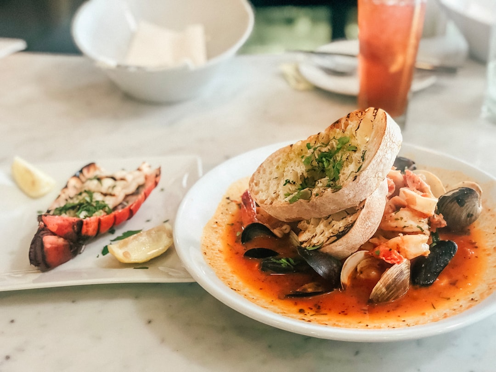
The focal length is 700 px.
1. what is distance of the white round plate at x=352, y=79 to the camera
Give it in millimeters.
Approximately 823 mm.
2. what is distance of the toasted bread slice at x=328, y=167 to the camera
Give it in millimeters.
Approximately 527 mm.
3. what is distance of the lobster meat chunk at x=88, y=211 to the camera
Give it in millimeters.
Approximately 599 mm.
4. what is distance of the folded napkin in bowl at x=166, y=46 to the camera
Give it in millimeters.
Approximately 857 mm.
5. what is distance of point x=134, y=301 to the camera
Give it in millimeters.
Approximately 545 mm.
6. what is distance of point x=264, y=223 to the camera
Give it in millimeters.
Approximately 571 mm.
